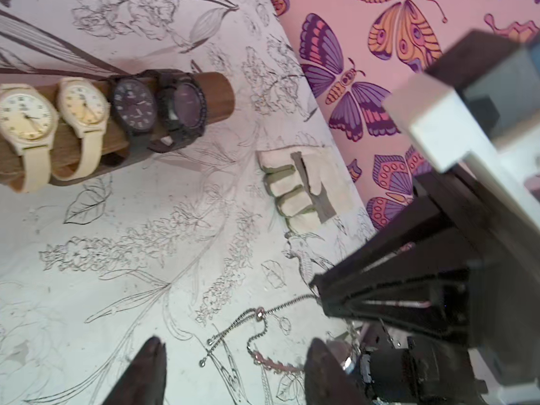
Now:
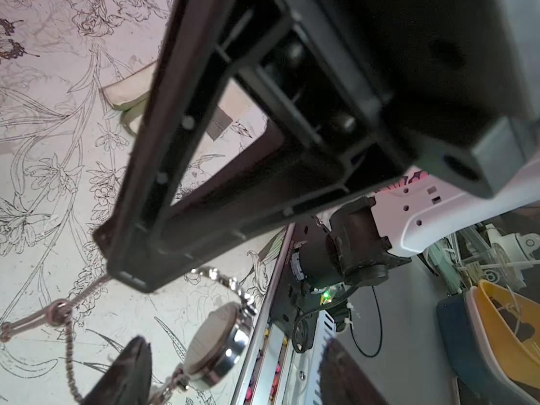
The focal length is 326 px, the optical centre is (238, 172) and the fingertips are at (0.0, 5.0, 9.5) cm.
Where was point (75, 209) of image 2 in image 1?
[224, 229]
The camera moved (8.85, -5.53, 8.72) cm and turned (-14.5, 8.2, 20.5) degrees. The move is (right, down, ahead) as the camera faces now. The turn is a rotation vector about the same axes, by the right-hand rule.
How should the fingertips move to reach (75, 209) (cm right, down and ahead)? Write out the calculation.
In image 1: (224, 229)
Lens distortion: small
Corrected for the turn = (224, 229) rotated by (14.5, -8.2, -20.5) degrees = (184, 157)
Disparity in x = 184 - 75 = 109 px
Pixels from centre = 184 - 238 = -54 px
Depth = (focal length · move right - pixels from centre · move ahead) / disparity = (326 · 8.85 - (-54) · 8.72) / 109 = (2885.1 - (-470.88)) / 109 = 3355.98 / 109 = 30.8 cm
Right of the camera ≈ -15.3 cm
Down from the camera ≈ 3.2 cm
Offset = (right, down, depth) - fingertips = (-15.3, 3.2, 30.8) - (0.0, 5.0, 9.5) = (-15.3, -1.8, 21.3) cm
If I closed now, would that point be between the fingertips? no
